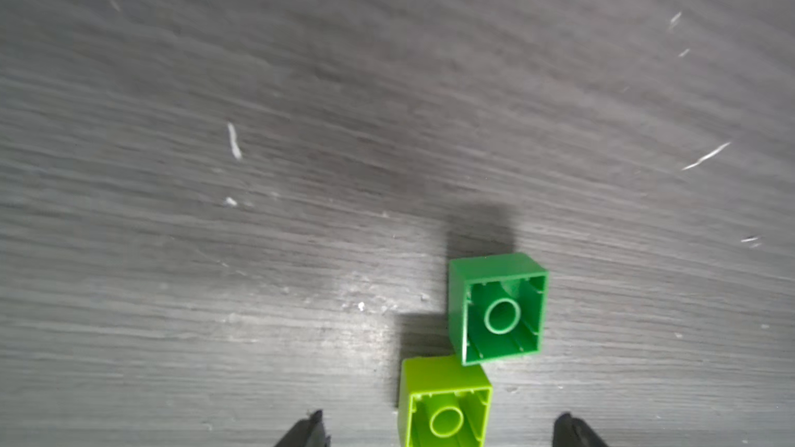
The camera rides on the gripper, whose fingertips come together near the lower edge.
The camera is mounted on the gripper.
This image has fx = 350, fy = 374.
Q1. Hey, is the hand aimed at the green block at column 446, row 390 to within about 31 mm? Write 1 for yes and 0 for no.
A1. 1

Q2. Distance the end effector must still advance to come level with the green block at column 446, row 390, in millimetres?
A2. 27

